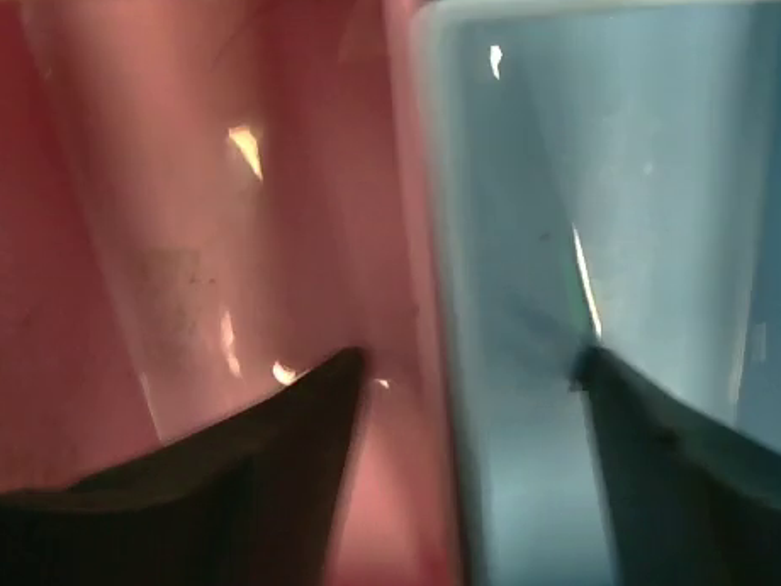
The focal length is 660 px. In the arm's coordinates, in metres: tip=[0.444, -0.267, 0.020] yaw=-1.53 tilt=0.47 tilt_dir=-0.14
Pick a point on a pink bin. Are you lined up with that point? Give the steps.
Pink bin: pixel (180, 204)
Spot straight below the gripper: (465, 341)
Error right in the image ~ -0.060 m
Error up in the image ~ 0.033 m
Image right, in the arm's axes = (cos(yaw), sin(yaw)) = (cos(-1.53), sin(-1.53)) = (0.041, -0.999)
Image up, in the arm's axes = (-sin(yaw), cos(yaw)) = (0.999, 0.041)
Move = error right * image right + error up * image up = -0.060 * (0.041, -0.999) + 0.033 * (0.999, 0.041) = (0.031, 0.061) m
Goal = tip + move = (0.444, -0.267) + (0.031, 0.061) = (0.475, -0.206) m
Length of the move = sqrt(0.031**2 + 0.061**2) = 0.068 m
Lined up (within 0.02 m)? 0.068 >= 0.02, so no
